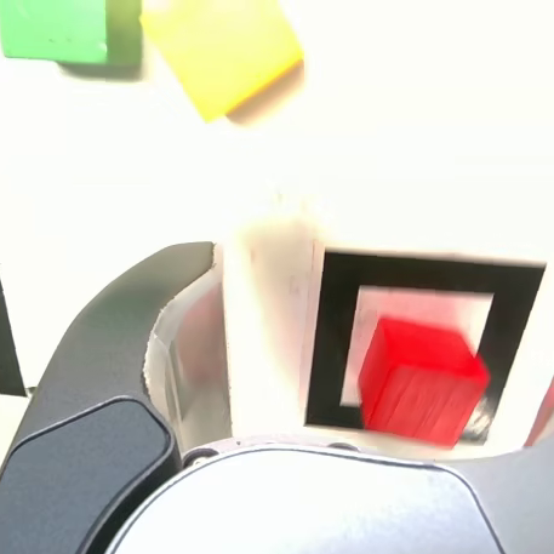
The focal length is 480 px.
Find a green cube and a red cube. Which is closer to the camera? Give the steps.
Green cube: pixel (64, 30), depth ≈ 16.1 cm
Red cube: pixel (422, 378), depth ≈ 20.2 cm
Depths: 16.1 < 20.2
Closer to the camera: green cube
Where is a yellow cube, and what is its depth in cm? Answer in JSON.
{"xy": [226, 47], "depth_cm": 15.5}
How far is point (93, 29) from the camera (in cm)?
15.9
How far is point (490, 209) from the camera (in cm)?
20.4
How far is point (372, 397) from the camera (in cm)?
21.8
